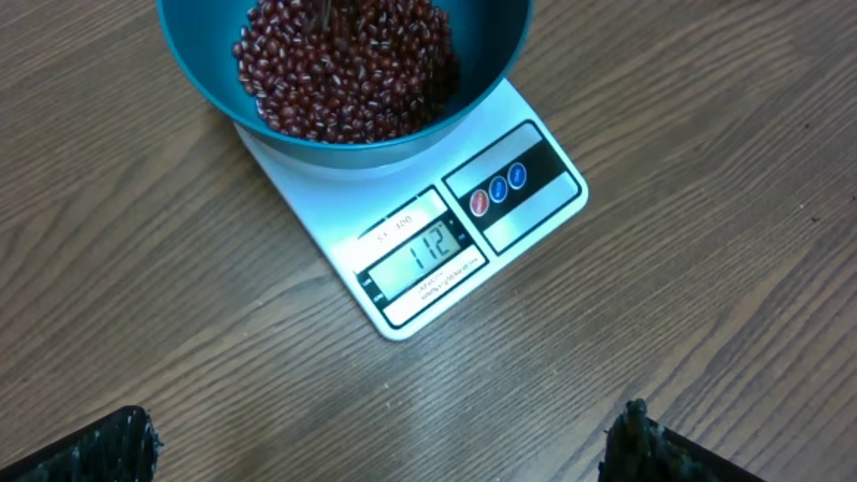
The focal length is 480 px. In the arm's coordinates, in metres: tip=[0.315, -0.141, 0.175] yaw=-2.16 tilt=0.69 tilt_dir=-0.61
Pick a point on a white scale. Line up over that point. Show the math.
White scale: pixel (421, 225)
Spot straight below the gripper: (381, 399)
Error right in the picture ≈ 0.021 m
Error up in the picture ≈ 0.097 m
Picture right, in the arm's axes = (cos(yaw), sin(yaw)) = (cos(-2.16), sin(-2.16)) = (-0.556, -0.831)
Picture up, in the arm's axes = (-sin(yaw), cos(yaw)) = (0.831, -0.556)
Move = error right × picture right + error up × picture up = 0.021 × (-0.556, -0.831) + 0.097 × (0.831, -0.556) = (0.069, -0.071) m
Target = tip + move = (0.315, -0.141) + (0.069, -0.071) = (0.384, -0.212) m
Length of the move = √(0.069² + (-0.071)²) = 0.099 m
Lined up before the move (within 0.02 m)? 0.099 ≥ 0.02, so no
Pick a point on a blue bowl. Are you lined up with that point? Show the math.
Blue bowl: pixel (202, 22)
Spot straight below the gripper: (381, 399)
Error right in the picture ≈ -0.092 m
Error up in the picture ≈ 0.181 m
Picture right, in the arm's axes = (cos(yaw), sin(yaw)) = (cos(-2.16), sin(-2.16)) = (-0.556, -0.831)
Picture up, in the arm's axes = (-sin(yaw), cos(yaw)) = (0.831, -0.556)
Move = error right × picture right + error up × picture up = -0.092 × (-0.556, -0.831) + 0.181 × (0.831, -0.556) = (0.202, -0.024) m
Target = tip + move = (0.315, -0.141) + (0.202, -0.024) = (0.517, -0.165) m
Length of the move = √(0.202² + (-0.024)²) = 0.203 m
Lined up (within 0.02 m)? 0.203 ≥ 0.02, so no
